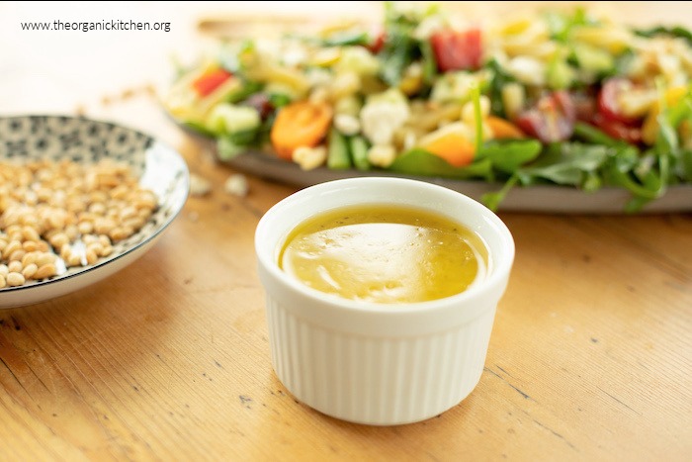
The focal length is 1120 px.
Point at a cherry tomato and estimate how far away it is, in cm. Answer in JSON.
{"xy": [550, 118], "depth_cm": 53.8}
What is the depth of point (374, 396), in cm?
39.6
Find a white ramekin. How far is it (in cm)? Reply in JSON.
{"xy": [374, 333], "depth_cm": 38.0}
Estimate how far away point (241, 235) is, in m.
0.52
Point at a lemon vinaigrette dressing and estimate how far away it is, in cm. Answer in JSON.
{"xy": [384, 254], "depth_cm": 41.0}
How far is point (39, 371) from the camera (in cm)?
42.9
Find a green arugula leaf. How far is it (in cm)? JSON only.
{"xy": [439, 166], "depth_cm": 52.0}
